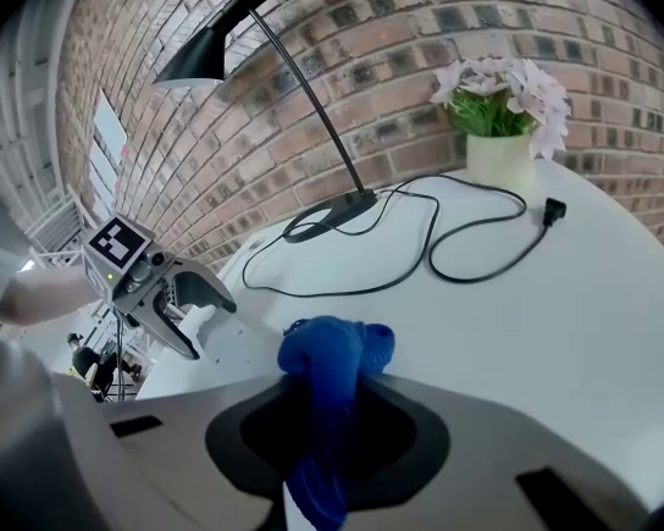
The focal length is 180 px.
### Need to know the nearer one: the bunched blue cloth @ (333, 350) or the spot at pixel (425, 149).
The bunched blue cloth @ (333, 350).

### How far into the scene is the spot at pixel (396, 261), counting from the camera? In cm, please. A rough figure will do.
20 cm.

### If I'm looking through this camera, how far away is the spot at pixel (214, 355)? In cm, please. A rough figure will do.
21 cm.

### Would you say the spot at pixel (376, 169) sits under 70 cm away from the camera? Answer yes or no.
Yes.

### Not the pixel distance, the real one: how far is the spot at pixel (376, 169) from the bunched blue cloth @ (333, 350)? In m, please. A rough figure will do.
0.38 m.

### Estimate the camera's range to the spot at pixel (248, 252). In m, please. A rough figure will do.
0.46 m.

